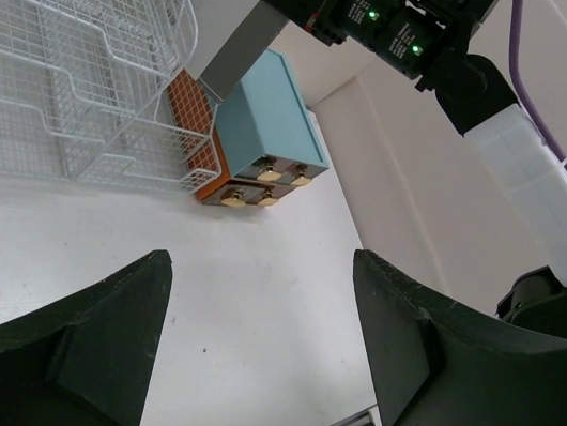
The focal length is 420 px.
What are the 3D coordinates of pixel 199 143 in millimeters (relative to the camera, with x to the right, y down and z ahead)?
(-125, -102, 618)

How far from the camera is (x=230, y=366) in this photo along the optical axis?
0.547m

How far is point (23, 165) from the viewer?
1.491 feet

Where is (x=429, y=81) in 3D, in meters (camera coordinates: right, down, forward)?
(0.138, -0.124, 0.397)

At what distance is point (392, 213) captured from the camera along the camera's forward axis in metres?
0.964

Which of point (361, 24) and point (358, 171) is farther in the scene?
point (358, 171)

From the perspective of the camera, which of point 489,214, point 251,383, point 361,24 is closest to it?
point 361,24

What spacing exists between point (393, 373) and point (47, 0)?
2.257ft

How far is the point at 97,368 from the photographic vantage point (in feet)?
0.292

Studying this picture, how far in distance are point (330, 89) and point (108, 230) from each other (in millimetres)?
752

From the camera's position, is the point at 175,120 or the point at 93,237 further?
the point at 175,120

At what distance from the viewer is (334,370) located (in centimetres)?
70.4

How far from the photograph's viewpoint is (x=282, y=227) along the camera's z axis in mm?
774

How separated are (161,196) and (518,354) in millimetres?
575

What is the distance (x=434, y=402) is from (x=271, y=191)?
618mm

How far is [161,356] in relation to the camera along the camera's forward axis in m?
0.476

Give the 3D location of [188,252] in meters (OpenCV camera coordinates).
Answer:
(-0.132, 0.054, 0.580)

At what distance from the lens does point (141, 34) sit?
27.61 inches

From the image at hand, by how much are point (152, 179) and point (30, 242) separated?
0.194 m

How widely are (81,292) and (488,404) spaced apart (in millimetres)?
90

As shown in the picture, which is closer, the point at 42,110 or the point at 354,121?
the point at 42,110

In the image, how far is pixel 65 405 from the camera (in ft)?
0.247

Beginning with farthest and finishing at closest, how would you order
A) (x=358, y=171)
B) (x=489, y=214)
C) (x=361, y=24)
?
(x=358, y=171)
(x=489, y=214)
(x=361, y=24)
